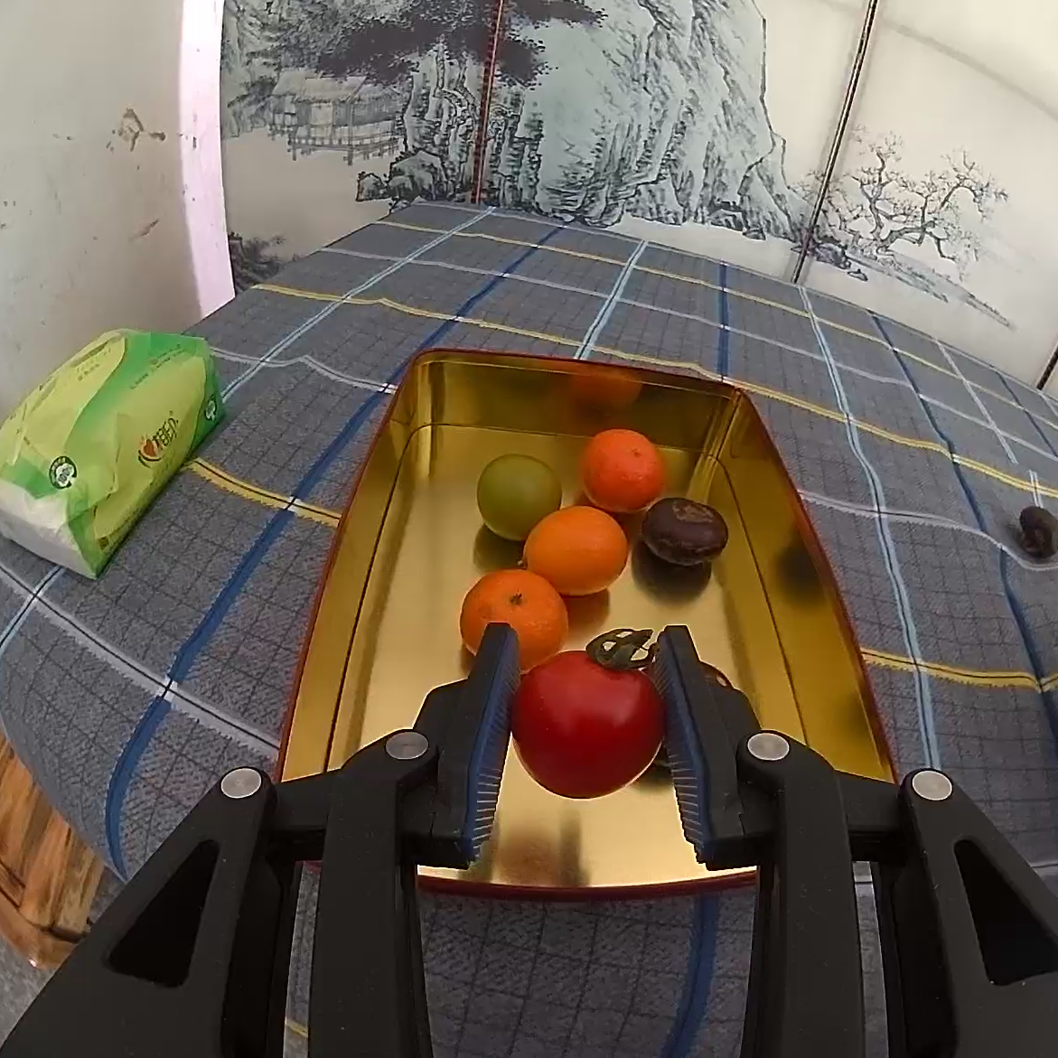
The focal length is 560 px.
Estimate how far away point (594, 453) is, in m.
0.258
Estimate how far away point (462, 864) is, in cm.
6.6
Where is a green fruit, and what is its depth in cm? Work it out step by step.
Pixel: (517, 496)
Edges: (483, 521), (547, 464)
Size in the image = √((547 - 483)² + (521 - 464)²) = 86 px
True size ≈ 3.7 cm
Distance = focal length · true size / size in the image = 560 · 3.7 / 86 = 24.1 cm
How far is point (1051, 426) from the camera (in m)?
0.528
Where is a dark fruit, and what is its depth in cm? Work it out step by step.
Pixel: (684, 530)
Edges: (643, 518), (724, 549)
Size in the image = √((724 - 643)² + (549 - 518)²) = 87 px
True size ≈ 3.9 cm
Distance = focal length · true size / size in the image = 560 · 3.9 / 87 = 25.1 cm
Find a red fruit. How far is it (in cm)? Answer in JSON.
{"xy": [587, 722], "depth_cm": 9.9}
